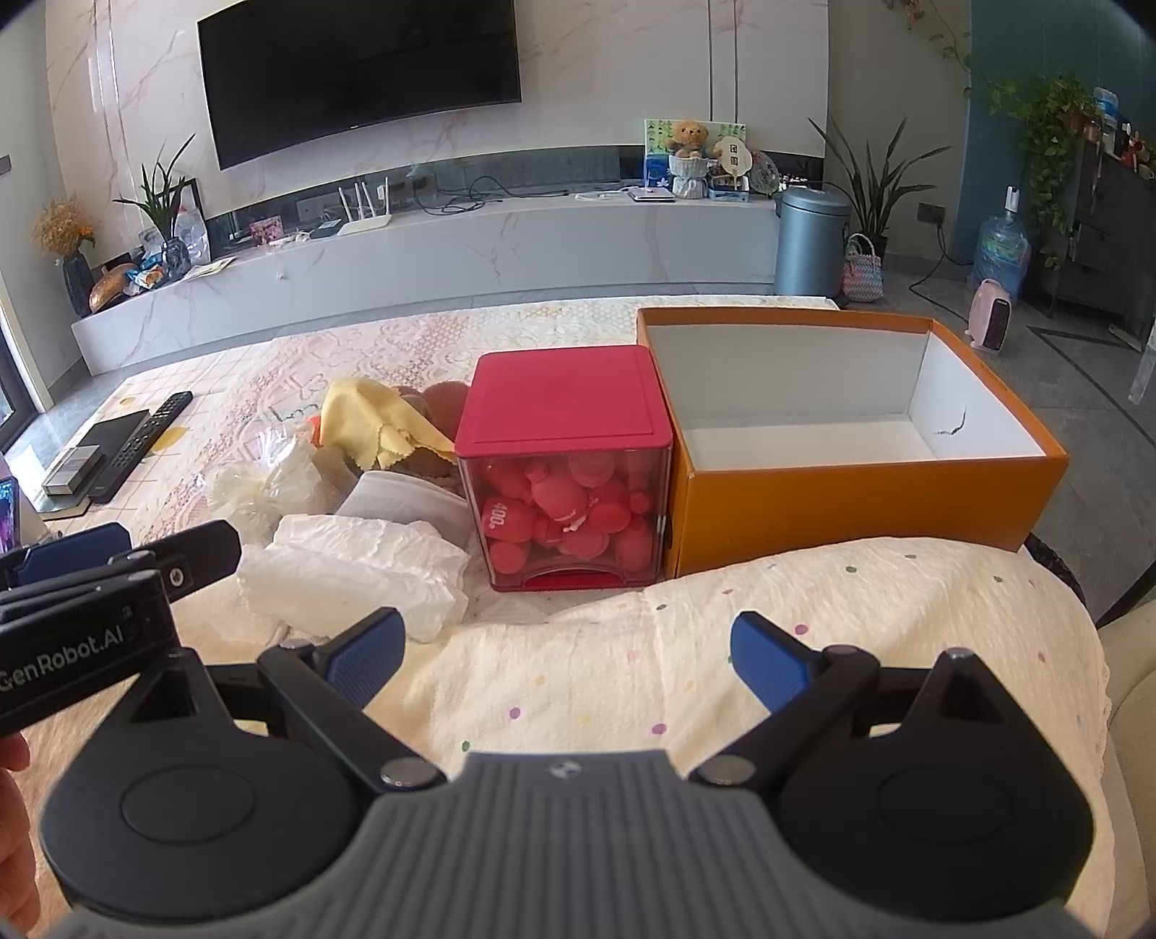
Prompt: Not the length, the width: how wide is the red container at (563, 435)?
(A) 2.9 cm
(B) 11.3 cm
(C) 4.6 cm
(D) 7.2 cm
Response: B

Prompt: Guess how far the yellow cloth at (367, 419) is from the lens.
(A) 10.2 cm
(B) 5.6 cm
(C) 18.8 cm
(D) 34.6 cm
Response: D

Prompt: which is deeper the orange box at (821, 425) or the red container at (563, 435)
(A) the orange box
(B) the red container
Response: A

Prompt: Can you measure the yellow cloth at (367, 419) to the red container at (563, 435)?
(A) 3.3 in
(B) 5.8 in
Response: B

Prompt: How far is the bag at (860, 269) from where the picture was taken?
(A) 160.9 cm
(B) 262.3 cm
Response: A

